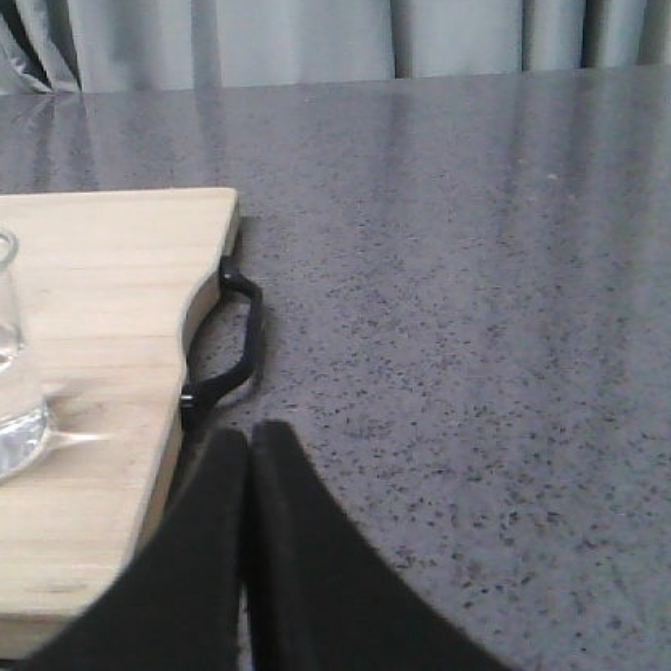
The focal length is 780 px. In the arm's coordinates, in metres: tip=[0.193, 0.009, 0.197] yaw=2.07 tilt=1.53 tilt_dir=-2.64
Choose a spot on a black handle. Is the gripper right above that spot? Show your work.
Black handle: at (256, 336)
Spot straight below the gripper: below the picture
Gap right in the picture ~ -0.007 m
Gap up in the picture ~ 0.170 m
Picture right, in the arm's axes = (cos(yaw), sin(yaw)) = (cos(2.07), sin(2.07)) = (-0.479, 0.878)
Picture up, in the arm's axes = (-sin(yaw), cos(yaw)) = (-0.878, -0.479)
Move = gap right * picture right + gap up * picture up = -0.007 * (-0.479, 0.878) + 0.170 * (-0.878, -0.479) = (-0.146, -0.088) m
Goal = tip + move = (0.193, 0.009) + (-0.146, -0.088) = (0.047, -0.079) m
Distance to move = sqrt((-0.146)**2 + (-0.088)**2) = 0.170 m
Lined up (within 0.02 m)? 0.170 >= 0.02, so no
